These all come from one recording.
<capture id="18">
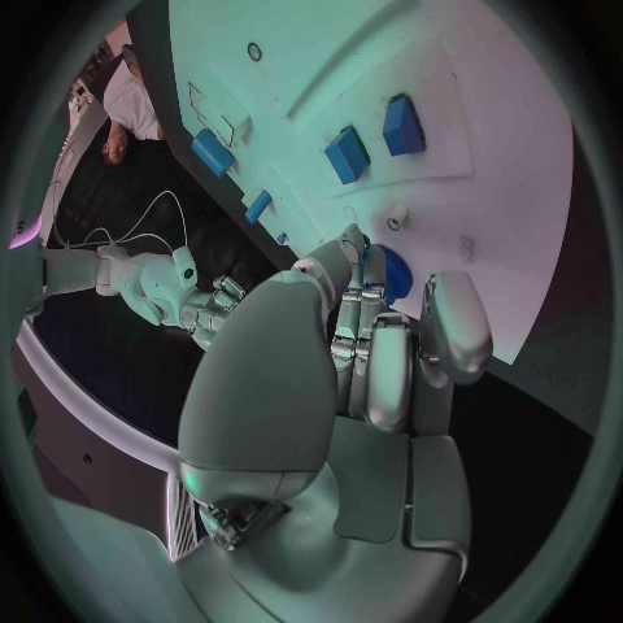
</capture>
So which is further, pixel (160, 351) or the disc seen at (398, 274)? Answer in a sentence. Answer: Pixel (160, 351), it's more distant.
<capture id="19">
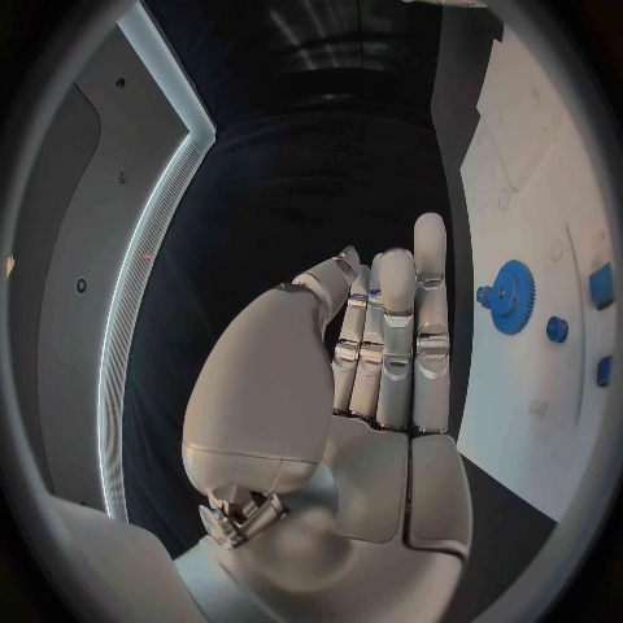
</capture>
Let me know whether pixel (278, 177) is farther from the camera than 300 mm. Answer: Yes.
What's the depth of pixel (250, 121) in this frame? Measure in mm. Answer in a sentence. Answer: The camera is 1061 mm from pixel (250, 121).
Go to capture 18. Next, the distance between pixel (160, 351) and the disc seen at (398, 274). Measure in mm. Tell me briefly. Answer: Looks like 1288 mm.
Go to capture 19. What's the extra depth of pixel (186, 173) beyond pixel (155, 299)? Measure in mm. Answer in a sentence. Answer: The gap is 159 mm.
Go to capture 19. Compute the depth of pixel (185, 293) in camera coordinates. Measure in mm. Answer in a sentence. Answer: Pixel (185, 293) sits about 835 mm away.
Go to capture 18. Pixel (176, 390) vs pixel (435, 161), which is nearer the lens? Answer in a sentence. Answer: Pixel (435, 161) is nearer the lens.
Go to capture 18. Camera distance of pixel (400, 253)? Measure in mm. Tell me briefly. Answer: Maybe 145 mm.
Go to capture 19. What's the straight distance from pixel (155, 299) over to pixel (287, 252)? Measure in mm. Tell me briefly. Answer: Around 1024 mm, point to point.
